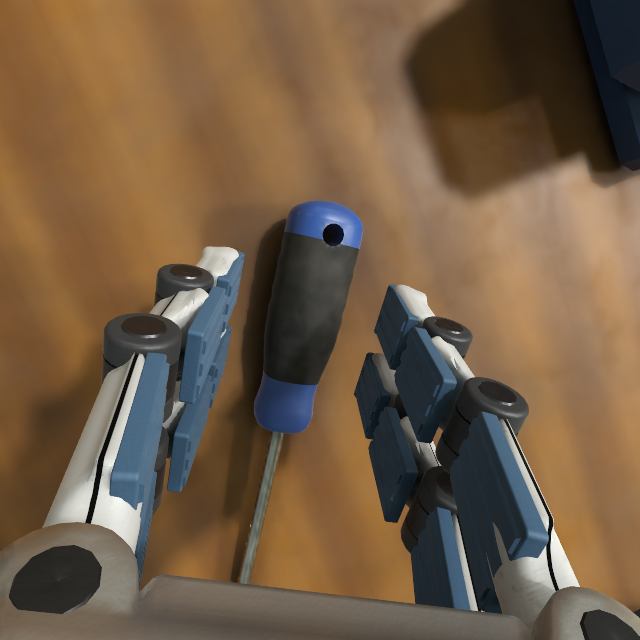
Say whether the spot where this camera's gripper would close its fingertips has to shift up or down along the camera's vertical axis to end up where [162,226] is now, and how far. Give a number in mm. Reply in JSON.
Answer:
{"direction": "up", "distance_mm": 53}

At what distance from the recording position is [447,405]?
108 millimetres

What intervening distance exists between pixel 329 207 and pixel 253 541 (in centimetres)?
15.6

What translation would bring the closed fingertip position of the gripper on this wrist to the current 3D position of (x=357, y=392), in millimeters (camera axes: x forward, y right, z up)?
(24, 19, -16)

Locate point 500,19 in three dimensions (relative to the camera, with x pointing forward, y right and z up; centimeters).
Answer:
(21.2, 8.4, 14.0)

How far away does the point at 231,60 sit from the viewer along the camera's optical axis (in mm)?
201

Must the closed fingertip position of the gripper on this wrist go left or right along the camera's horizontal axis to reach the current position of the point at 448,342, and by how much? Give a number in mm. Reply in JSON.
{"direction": "right", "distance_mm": 41}

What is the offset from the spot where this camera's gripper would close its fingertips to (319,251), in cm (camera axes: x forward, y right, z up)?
(3.4, 0.5, 3.9)

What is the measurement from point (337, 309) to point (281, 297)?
2.4cm

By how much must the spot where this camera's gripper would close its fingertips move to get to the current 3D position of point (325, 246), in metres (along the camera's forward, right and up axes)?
(0.034, 0.007, 0.041)

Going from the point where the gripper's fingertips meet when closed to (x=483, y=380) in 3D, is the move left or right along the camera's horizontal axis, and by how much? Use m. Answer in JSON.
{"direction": "right", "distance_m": 0.044}

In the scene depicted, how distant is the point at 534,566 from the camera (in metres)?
0.068

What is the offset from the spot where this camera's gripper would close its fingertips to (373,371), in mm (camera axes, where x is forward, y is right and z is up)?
(11, 24, -7)

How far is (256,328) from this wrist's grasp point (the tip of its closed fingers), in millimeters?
71

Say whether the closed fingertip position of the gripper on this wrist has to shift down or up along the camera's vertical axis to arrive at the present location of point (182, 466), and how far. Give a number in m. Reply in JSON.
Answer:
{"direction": "down", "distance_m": 0.025}

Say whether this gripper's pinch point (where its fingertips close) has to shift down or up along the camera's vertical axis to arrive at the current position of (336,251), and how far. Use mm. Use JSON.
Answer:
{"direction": "up", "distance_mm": 39}

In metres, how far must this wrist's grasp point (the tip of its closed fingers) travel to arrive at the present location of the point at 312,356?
0.043

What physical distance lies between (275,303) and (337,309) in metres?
0.026

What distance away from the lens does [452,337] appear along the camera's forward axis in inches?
4.99

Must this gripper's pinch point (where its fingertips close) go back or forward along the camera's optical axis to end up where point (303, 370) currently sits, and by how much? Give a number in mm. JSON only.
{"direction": "forward", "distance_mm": 45}
